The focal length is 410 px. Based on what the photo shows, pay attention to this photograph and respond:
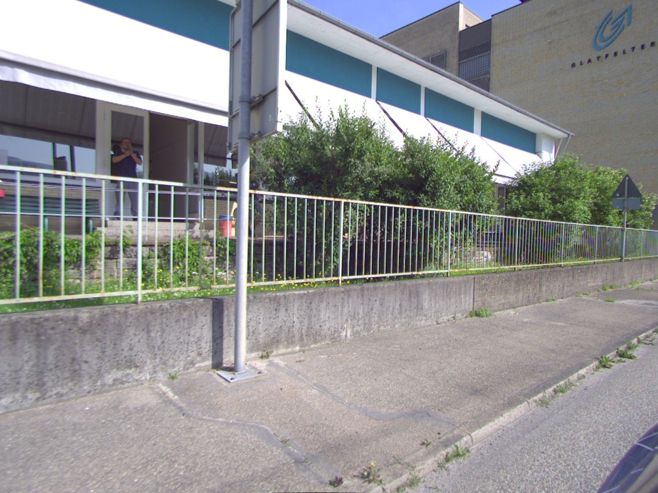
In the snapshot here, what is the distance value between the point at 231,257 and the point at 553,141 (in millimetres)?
22818

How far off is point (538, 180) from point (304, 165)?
1079 cm

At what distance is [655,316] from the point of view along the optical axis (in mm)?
8093

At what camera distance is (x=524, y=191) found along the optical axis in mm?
14426

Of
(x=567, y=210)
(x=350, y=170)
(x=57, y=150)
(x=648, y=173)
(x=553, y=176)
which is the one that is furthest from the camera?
(x=648, y=173)

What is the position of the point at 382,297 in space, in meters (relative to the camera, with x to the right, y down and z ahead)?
(0.73, 0.67, 5.60)

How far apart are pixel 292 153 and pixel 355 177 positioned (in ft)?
3.79

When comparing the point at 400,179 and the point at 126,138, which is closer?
the point at 400,179

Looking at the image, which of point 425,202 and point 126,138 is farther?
point 126,138

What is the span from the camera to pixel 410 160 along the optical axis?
7.98 meters

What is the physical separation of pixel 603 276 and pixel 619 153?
1906 centimetres

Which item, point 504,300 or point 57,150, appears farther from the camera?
point 57,150

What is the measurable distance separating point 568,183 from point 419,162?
897cm

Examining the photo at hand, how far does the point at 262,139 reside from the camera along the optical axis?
13.0ft

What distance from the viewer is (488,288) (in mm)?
7549

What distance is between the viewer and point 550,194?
45.8ft

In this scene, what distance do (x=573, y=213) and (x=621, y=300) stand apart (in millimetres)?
3651

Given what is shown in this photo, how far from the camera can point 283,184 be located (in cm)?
685

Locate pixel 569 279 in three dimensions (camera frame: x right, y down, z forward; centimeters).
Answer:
(583, 76, 1003)

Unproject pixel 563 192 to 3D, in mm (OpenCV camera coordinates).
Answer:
(8046, -1788, 14177)

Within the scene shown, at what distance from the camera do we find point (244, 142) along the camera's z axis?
3.86 metres

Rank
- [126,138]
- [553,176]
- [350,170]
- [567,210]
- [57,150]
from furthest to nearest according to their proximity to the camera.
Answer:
[57,150] > [553,176] > [567,210] > [126,138] > [350,170]

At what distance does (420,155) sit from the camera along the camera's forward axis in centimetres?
785
